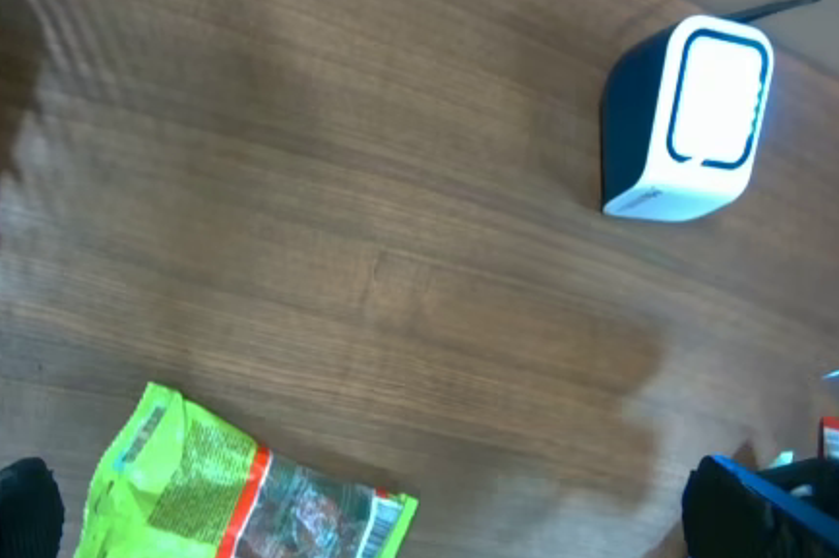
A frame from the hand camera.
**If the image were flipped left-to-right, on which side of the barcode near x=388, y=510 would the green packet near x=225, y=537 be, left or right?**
right

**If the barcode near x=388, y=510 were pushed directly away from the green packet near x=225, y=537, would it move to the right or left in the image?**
right

